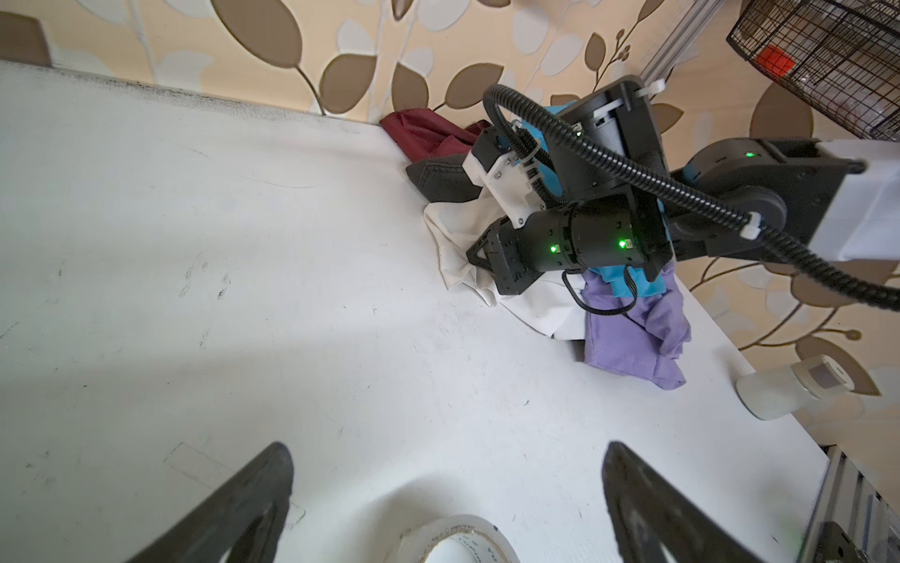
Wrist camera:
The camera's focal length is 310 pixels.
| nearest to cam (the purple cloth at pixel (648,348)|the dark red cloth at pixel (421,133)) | The purple cloth |
